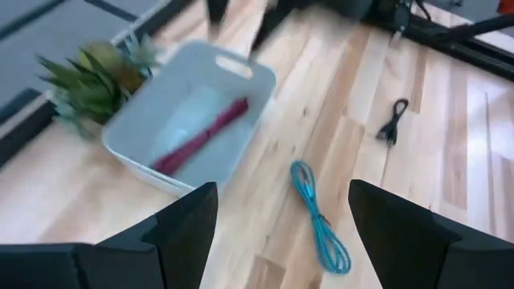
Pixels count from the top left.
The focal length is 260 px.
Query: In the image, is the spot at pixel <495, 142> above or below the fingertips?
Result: above
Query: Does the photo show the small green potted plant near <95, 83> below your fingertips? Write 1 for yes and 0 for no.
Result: 0
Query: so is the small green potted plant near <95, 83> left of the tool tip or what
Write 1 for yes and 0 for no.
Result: 1
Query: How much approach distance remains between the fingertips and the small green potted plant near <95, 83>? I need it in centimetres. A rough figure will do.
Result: 19
